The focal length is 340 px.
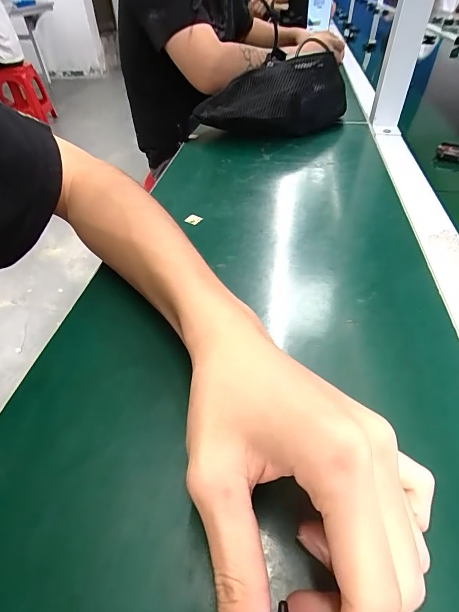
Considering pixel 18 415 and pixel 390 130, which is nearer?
pixel 18 415

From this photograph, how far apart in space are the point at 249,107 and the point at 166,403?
471mm

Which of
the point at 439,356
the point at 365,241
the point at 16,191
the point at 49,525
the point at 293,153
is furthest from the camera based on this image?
the point at 293,153

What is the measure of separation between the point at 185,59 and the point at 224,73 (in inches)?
5.35

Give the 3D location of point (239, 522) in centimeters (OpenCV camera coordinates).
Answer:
(0.4, 8.2, 12.9)

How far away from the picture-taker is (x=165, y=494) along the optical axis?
17.8 cm

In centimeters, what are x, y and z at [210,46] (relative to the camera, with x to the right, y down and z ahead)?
(-4.5, -60.8, 79.3)

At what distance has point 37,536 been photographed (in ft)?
0.537

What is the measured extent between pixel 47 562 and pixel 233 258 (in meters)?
0.246

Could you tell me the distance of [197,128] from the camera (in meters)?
0.562

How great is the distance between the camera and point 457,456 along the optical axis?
18.7cm

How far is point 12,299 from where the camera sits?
1.410 meters

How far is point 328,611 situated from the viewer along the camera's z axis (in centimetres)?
13.2

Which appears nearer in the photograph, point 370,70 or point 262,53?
point 262,53

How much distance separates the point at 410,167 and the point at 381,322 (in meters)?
0.409

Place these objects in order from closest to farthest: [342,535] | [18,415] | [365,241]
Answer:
1. [342,535]
2. [18,415]
3. [365,241]

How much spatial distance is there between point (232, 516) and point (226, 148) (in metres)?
0.504

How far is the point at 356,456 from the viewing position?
0.384ft

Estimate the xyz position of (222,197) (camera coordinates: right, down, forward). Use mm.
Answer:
(-8, -128, 401)

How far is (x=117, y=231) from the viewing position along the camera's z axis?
0.266 m

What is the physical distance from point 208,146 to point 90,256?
1.275 meters

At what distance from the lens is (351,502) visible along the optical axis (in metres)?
0.114

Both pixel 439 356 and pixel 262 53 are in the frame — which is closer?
pixel 439 356
